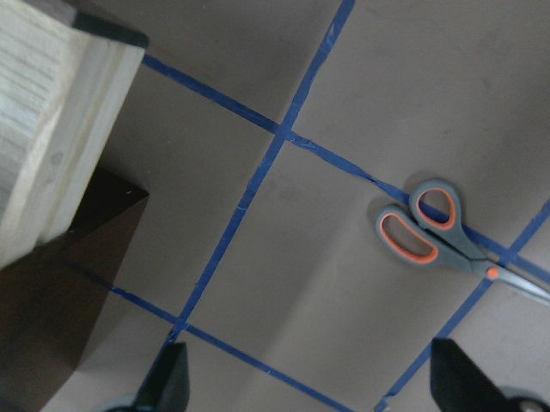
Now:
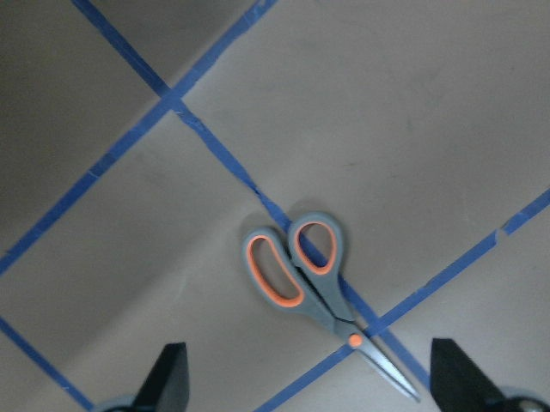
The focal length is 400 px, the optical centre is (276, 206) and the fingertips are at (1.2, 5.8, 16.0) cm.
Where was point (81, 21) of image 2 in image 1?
[197, 97]
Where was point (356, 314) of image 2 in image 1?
[486, 251]
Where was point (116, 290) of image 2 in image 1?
[285, 288]
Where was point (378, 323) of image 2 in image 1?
[508, 253]
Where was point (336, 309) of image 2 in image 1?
[468, 252]
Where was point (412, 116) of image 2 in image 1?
[487, 75]
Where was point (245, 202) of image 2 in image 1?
[365, 192]
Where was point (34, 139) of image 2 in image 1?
[190, 197]
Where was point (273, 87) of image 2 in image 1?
[361, 94]
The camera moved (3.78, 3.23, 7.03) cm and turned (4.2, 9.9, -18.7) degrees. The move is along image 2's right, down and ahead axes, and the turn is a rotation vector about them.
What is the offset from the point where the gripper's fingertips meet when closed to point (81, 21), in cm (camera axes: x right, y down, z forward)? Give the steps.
Match in image 1: (197, 97)
Lens distortion: small
With the camera's turn undone = (197, 97) rotated by (-4.2, -9.9, 18.7) degrees = (162, 92)
Disparity in x = 162 − 81 = 81 px
Pixels from centre = 162 − 276 = -114 px
Depth = (focal length × move right − pixels from centre × move ahead) ÷ disparity = (400 × 3.78 − (-114) × 7.03) ÷ 81 = (1512 − (-801.42)) ÷ 81 = 2313.42 ÷ 81 = 28.6 cm
Right of the camera ≈ -14.0 cm
Down from the camera ≈ -13.3 cm
From the fingertips = (right, down, depth) − fingertips = (-14.0, -13.3, 28.6) − (1.2, 5.8, 16.0) = (-15.2, -19.1, 12.6) cm
Would the fingertips close on that exact spot? no
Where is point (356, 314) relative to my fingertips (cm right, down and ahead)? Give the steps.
Match in image 1: (486, 251)
Lens distortion: small
With the camera's turn undone = (486, 251) rotated by (-4.2, -9.9, 18.7) degrees = (380, 328)
Disparity in x = 380 − 356 = 24 px
Pixels from centre = 380 − 276 = 104 px
Depth = (focal length × move right − pixels from centre × move ahead) ÷ disparity = (400 × 3.78 − 104 × 7.03) ÷ 24 = (1512 − 731.12) ÷ 24 = 780.88 ÷ 24 = 32.5 cm
Right of the camera = (x − centre x) × depth ÷ focal length = (356 − 276) × 32.5 ÷ 400 = 6.5 cm
Down from the camera = (y − centre y) × depth ÷ focal length = (314 − 206) × 32.5 ÷ 400 = 8.8 cm
From the fingertips = (right, down, depth) − fingertips = (6.5, 8.8, 32.5) − (1.2, 5.8, 16.0) = (5.3, 3.0, 16.5) cm
Would the fingertips close on that exact spot? no
